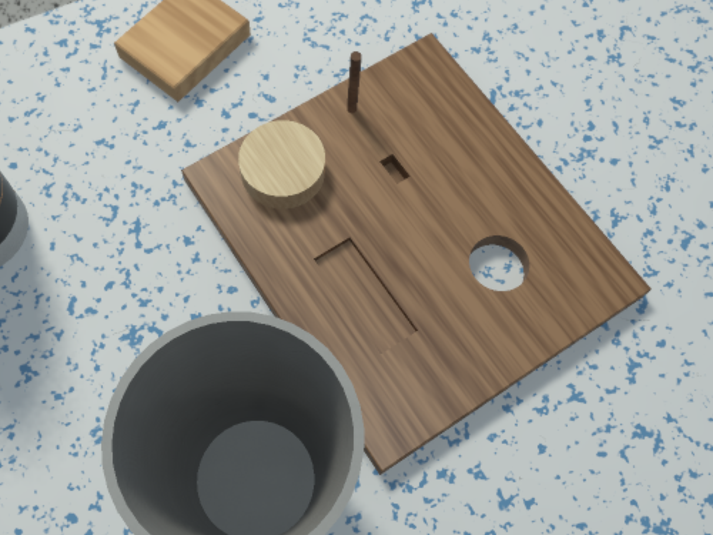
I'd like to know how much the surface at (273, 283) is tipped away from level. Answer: ~0 deg.
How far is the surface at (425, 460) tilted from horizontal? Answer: ~0 deg.
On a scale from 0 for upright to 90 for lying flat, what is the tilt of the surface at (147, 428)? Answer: ~7 deg.
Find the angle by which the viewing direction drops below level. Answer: ~68 deg.
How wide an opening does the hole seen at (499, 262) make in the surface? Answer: ~1 inch.
